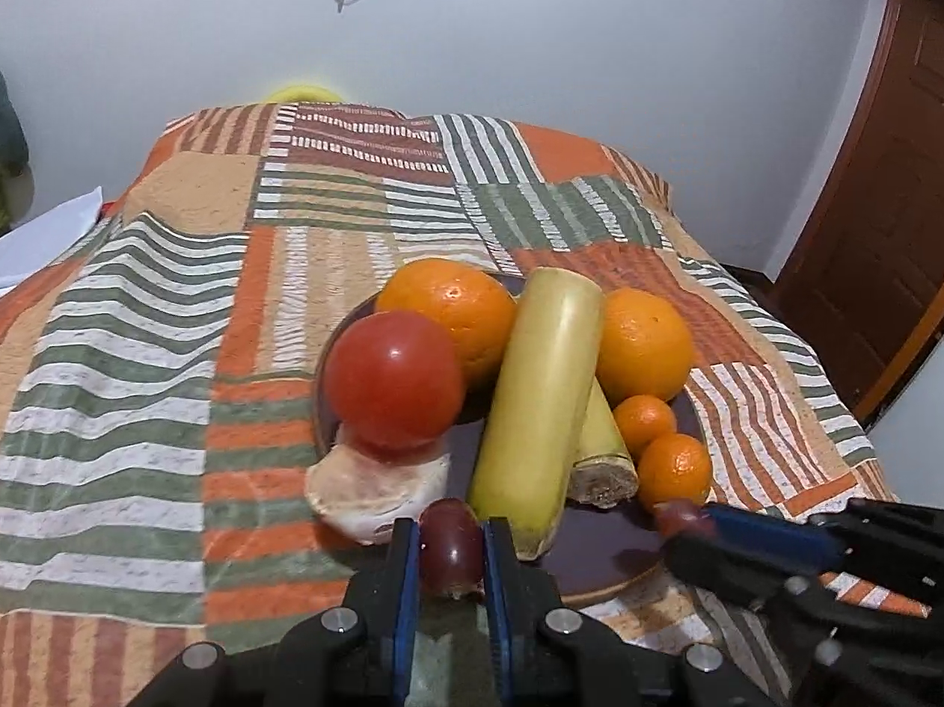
breadth of the red tomato at pixel (393, 371) (centimetres): 4.5
range the dark round plate at pixel (601, 553) to the red tomato at pixel (393, 371) (centimetres): 11.0
camera-to-red tomato at pixel (393, 371) distance (centimetres): 14.1
